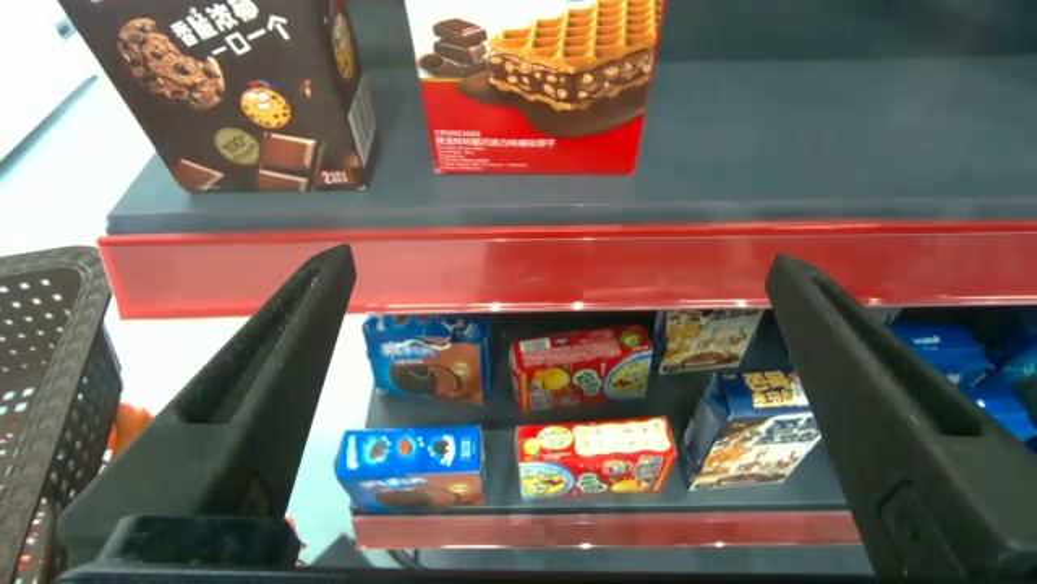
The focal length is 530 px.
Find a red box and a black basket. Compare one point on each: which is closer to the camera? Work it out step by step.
Red box: at (588, 456), depth ≈ 48.0 cm
Black basket: at (59, 437), depth ≈ 23.8 cm
Compare the depths: 23.8 < 48.0
Closer: black basket
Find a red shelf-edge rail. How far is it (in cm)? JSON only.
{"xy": [904, 265], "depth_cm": 23.3}
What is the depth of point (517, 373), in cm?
55.3
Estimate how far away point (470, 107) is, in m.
0.212
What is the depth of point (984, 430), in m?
0.079
